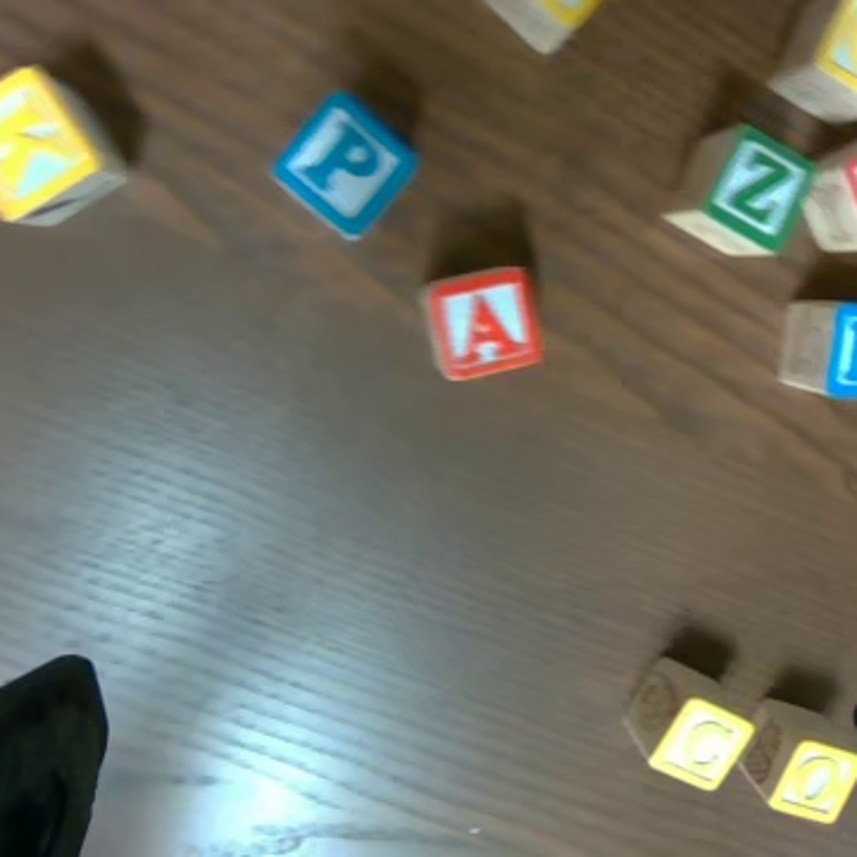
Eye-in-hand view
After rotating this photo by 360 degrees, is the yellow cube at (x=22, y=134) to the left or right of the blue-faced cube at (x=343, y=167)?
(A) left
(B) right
(A) left
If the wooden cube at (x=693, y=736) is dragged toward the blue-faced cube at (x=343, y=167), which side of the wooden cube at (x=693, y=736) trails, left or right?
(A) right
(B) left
(A) right
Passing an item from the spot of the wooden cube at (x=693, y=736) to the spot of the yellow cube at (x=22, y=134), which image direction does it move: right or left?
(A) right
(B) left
(B) left
